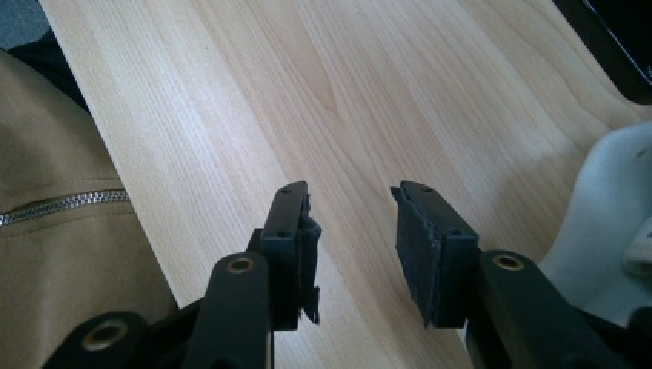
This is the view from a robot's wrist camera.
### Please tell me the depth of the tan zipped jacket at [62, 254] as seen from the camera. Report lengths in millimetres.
180 mm, roughly.

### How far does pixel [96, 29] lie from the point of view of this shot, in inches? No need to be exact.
Close to 8 in.

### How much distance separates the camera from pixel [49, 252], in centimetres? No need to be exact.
The camera is 18 cm from pixel [49, 252].

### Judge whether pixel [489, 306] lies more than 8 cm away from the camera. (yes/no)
No

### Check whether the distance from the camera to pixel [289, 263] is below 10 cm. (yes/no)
Yes

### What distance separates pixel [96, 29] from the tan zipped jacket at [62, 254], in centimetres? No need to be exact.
Around 13 cm, point to point.

